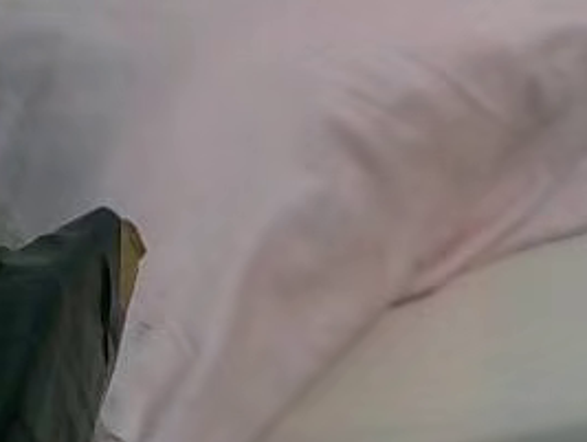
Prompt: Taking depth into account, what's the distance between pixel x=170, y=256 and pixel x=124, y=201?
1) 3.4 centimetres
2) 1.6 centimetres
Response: 1

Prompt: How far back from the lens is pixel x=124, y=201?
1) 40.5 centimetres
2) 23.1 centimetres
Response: 1

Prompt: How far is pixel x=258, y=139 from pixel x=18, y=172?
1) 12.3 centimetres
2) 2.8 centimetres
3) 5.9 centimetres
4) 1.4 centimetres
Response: 1

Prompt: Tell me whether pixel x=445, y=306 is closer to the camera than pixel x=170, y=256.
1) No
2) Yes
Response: 1

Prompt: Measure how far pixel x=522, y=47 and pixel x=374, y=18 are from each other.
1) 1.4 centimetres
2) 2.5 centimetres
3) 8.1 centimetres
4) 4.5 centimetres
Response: 3

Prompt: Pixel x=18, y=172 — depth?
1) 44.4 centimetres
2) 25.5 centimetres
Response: 1

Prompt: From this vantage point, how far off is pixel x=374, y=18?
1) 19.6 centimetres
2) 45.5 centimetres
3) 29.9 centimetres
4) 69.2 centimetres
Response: 2

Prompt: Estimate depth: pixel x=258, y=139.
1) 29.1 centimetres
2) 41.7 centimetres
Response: 2

